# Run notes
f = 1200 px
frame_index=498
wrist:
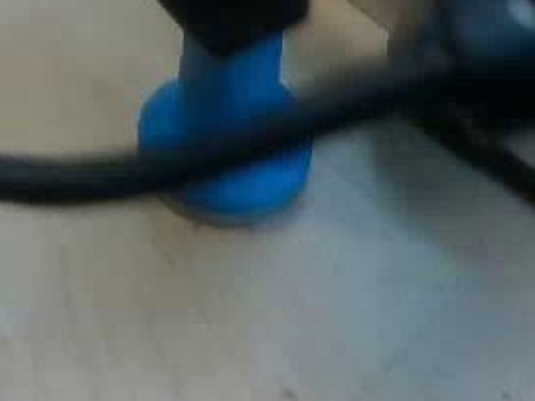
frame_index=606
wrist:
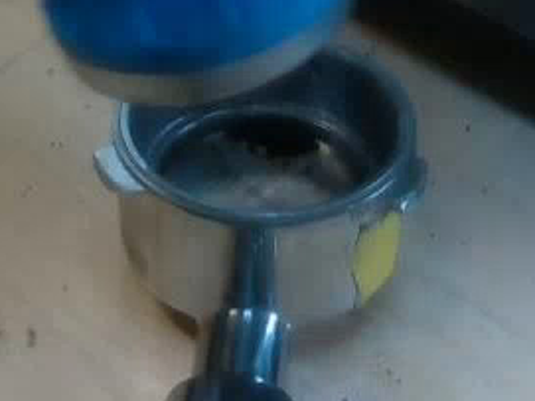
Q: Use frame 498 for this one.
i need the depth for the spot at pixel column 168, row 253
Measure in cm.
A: 33 centimeters
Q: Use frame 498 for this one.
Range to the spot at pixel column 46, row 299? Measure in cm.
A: 32 centimeters
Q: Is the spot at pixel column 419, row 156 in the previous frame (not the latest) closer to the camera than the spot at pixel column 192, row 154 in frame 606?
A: no
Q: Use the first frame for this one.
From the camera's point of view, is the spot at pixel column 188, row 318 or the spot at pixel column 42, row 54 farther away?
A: the spot at pixel column 42, row 54
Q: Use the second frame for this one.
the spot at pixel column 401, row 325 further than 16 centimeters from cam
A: yes
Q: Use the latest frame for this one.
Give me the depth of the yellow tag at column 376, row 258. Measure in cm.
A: 23 centimeters
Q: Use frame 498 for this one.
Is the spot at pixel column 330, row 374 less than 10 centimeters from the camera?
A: no
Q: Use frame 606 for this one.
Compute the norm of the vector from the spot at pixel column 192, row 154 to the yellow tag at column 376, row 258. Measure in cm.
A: 5 centimeters
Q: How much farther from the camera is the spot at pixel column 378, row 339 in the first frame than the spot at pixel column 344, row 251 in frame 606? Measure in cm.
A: 10 centimeters
